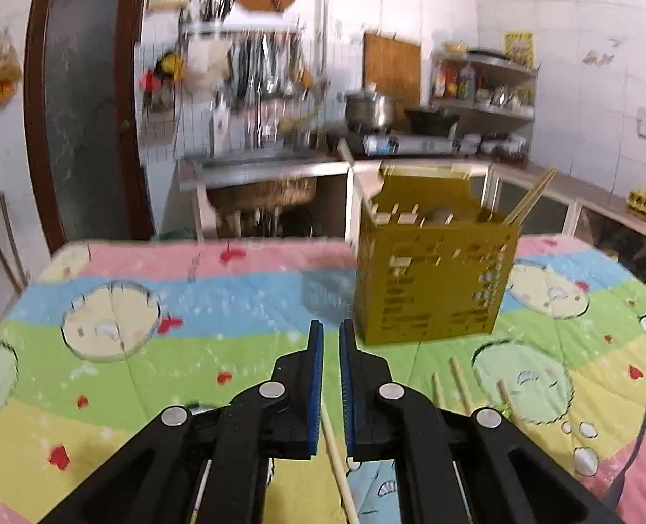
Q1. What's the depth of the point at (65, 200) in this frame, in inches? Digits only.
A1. 45.8

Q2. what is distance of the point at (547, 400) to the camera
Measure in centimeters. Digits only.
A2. 21.8

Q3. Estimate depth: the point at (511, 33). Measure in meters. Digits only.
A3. 1.466

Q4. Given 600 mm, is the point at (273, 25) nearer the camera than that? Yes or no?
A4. no

